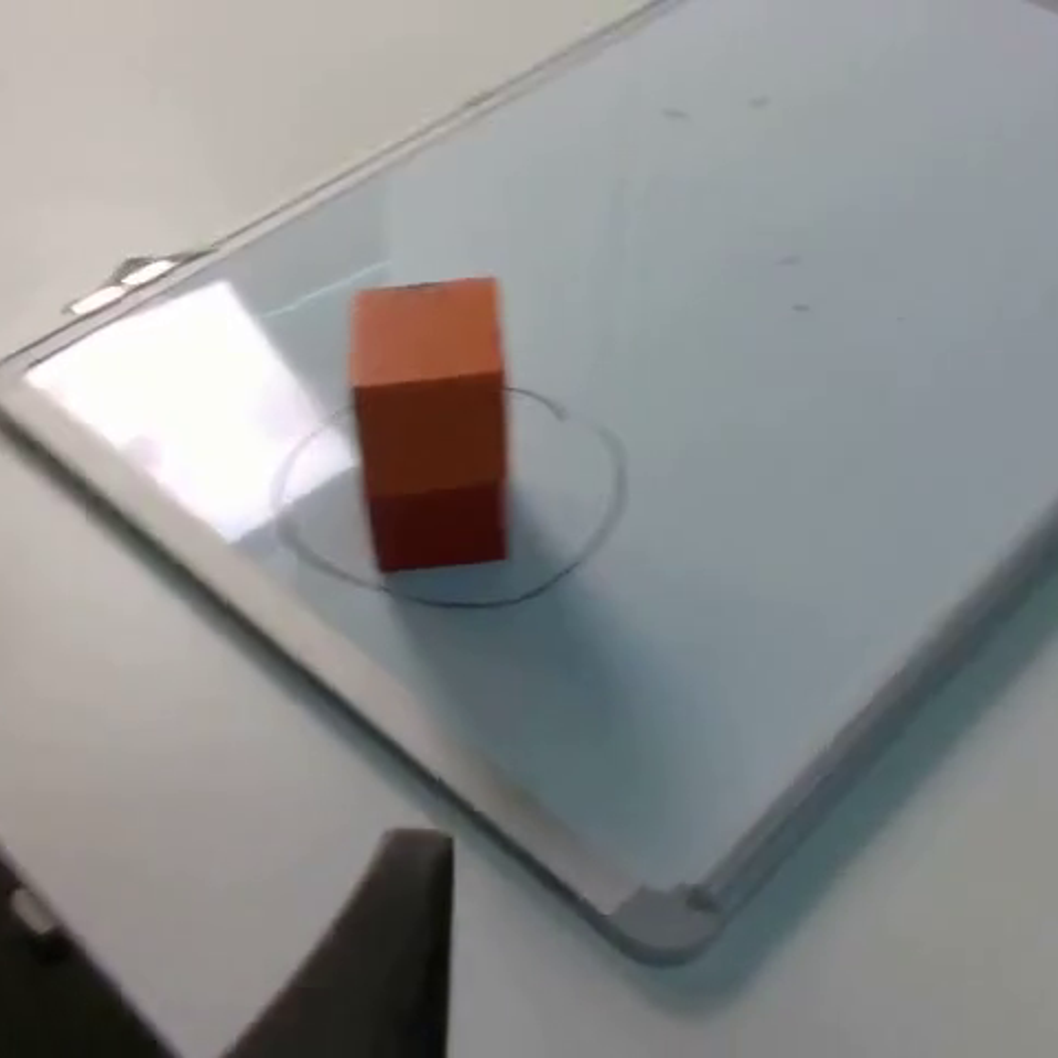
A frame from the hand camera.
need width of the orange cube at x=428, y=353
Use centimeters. roughly 4.8 centimeters
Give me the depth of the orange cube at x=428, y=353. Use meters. 0.428 meters from the camera.
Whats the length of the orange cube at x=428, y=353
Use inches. Approximately 4.0 inches.
